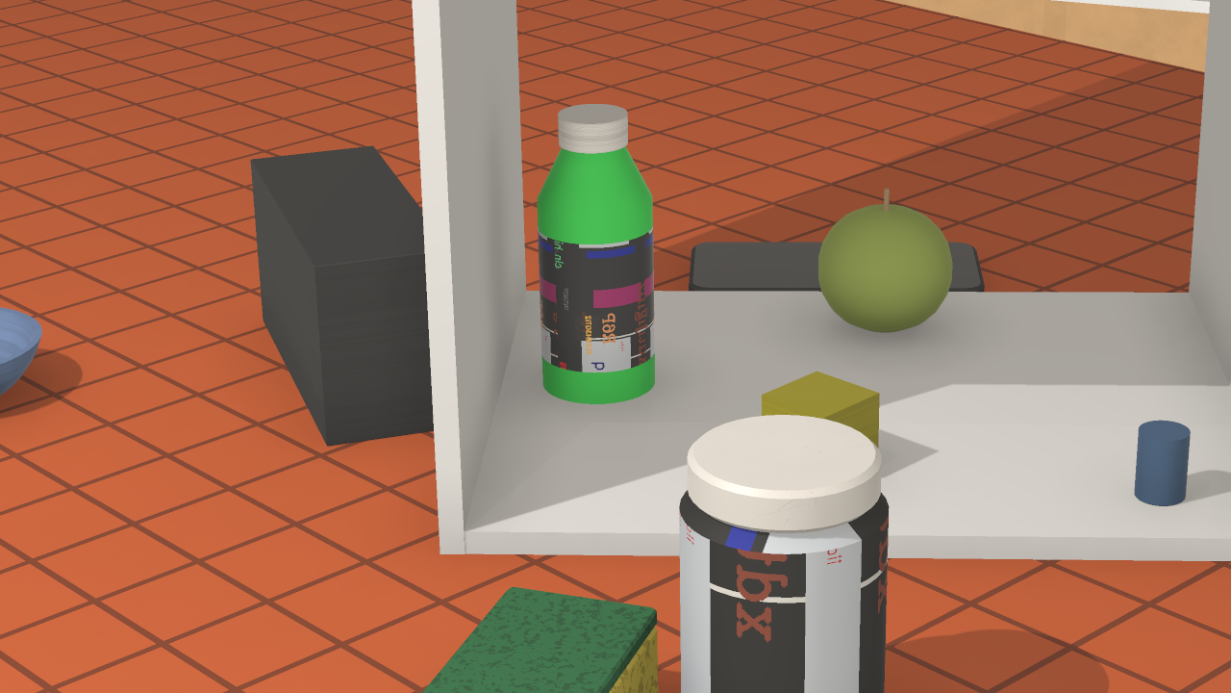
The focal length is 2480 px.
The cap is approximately 1.9cm in width.
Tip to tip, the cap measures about 3.3cm.
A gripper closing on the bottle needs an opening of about 5.0cm.
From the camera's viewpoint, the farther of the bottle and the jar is the bottle.
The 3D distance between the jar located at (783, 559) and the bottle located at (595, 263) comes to 30.0cm.
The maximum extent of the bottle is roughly 13.0cm.
